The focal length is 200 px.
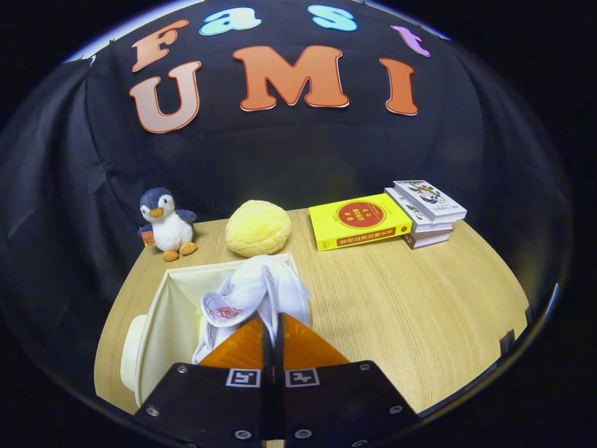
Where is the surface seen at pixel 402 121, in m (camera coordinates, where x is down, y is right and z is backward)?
(-0.437, 0.401, -0.592)

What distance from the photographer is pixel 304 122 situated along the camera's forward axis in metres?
0.583

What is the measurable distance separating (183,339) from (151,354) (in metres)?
0.089

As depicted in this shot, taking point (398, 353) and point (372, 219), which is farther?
point (372, 219)

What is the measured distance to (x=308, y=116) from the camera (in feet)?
1.867

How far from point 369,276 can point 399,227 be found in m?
0.171

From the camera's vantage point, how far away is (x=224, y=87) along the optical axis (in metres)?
0.467

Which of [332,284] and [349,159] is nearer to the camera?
[332,284]

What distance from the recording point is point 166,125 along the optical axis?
51.7cm

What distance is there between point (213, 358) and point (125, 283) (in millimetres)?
566

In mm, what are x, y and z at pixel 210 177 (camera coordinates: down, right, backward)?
(-198, -314, -675)

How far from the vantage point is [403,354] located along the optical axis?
24.2 cm

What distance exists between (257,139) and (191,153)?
0.245m

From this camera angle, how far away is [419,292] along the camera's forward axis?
35.8cm

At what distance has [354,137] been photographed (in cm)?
62.6

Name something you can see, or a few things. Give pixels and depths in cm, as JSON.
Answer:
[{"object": "yellow round cushion", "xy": [258, 228], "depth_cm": 44.5}, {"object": "toy penguin", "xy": [166, 223], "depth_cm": 46.0}]

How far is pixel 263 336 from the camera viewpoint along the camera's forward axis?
0.104 m

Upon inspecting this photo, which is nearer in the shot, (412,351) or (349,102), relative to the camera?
(412,351)
